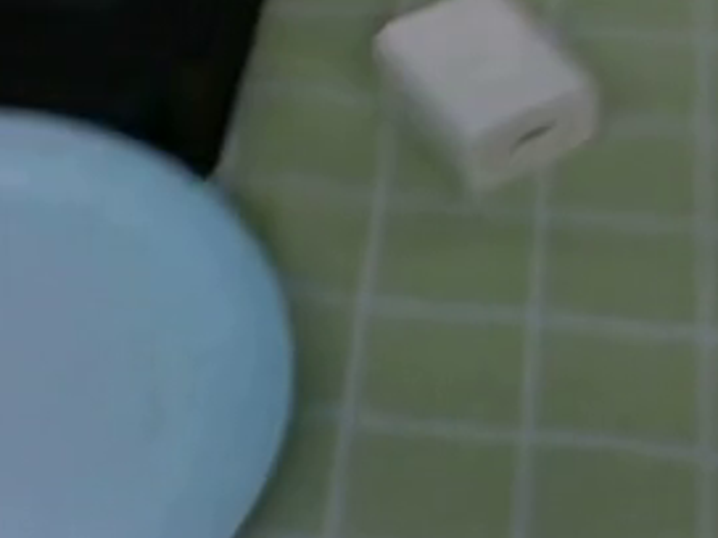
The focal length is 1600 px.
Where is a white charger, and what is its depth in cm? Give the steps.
Position in the image: (484, 80)
Edges: (433, 3), (548, 164)
Size in the image = sqrt((548 - 433)^2 + (164 - 3)^2) = 198 px
Physical size ≈ 6.2 cm
Depth = focal length * physical size / size in the image = 1600 * 6.2 / 198 = 50.1 cm
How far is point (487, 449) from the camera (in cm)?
43.6
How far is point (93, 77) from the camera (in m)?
0.469
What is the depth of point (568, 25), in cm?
54.0
